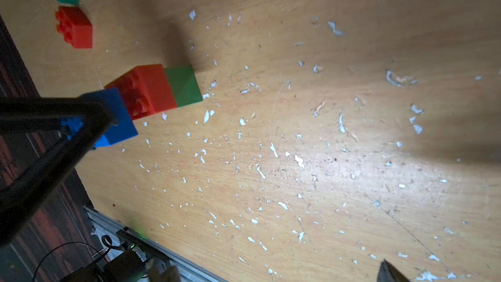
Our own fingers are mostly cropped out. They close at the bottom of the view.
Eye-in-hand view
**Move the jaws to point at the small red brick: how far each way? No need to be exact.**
The offset is 24cm to the left and 10cm up.

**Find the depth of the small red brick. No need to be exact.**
It's about 25cm away.

